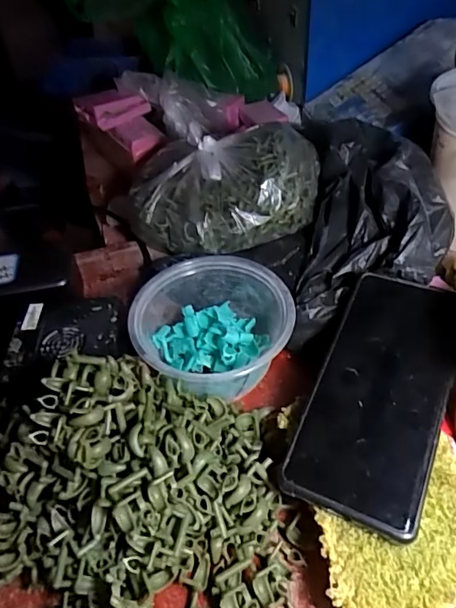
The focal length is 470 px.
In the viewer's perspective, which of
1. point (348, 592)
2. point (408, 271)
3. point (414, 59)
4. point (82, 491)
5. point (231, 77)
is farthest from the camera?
point (231, 77)

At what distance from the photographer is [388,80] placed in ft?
1.887

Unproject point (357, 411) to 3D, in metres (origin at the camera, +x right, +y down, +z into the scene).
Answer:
(0.078, 0.063, 0.288)

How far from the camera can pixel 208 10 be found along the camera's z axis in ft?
1.985

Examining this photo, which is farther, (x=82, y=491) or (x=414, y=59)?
(x=414, y=59)

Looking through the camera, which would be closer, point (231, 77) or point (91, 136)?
point (231, 77)

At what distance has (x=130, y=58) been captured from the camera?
755 millimetres

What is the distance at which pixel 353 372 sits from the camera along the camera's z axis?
30.3 cm

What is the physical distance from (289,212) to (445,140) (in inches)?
5.92

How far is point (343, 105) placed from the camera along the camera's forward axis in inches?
23.75

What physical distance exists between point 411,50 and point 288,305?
0.447 metres

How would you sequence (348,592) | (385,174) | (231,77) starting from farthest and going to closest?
(231,77)
(385,174)
(348,592)

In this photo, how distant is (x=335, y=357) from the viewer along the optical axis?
31.1 cm

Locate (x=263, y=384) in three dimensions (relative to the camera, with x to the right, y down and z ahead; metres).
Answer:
(0.028, 0.061, 0.372)

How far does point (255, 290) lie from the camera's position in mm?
378

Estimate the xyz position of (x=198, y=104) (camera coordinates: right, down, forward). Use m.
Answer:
(-0.037, -0.254, 0.586)

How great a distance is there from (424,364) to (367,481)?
8.2 cm

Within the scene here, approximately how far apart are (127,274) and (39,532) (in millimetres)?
245

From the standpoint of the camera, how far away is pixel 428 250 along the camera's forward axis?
344 millimetres

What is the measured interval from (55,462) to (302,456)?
0.455ft

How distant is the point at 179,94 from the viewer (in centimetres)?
57.3

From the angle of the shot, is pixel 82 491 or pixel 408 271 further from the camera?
pixel 408 271

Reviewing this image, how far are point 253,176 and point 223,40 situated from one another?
33.5cm
